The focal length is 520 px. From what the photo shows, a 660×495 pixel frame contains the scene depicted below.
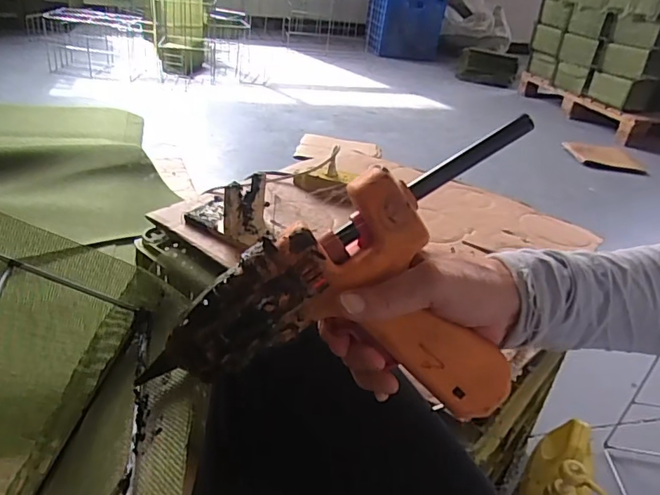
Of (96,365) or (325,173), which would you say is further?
(325,173)

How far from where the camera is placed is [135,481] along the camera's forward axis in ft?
0.841

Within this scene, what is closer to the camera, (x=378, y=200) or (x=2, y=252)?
(x=378, y=200)

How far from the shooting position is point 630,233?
7.056 ft

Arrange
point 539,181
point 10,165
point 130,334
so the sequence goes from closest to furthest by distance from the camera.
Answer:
point 130,334
point 10,165
point 539,181

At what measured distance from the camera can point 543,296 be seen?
30.7 centimetres

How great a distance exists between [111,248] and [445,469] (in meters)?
1.020

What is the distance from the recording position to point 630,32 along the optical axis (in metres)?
2.484

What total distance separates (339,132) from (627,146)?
1.351 metres

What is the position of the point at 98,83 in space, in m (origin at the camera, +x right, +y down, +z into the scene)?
(-1.098, -0.777, 2.413)

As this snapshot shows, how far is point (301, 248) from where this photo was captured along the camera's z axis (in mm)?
283

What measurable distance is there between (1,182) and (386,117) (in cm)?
174.0

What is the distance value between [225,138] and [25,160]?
79.4 cm

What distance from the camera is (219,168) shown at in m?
1.817

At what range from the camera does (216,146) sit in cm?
199.3

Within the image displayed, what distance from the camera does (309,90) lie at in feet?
9.114

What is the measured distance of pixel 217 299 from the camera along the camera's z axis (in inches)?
11.17

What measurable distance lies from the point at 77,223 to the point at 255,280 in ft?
3.922

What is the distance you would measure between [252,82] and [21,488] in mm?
2584

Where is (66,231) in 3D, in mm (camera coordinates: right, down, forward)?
(-670, -40, 1291)

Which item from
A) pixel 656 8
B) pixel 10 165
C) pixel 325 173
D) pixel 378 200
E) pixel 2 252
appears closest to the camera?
pixel 378 200

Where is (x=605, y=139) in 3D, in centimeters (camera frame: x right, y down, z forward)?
(130.4, -51.5, 259.0)

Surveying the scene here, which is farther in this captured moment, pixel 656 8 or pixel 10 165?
pixel 656 8
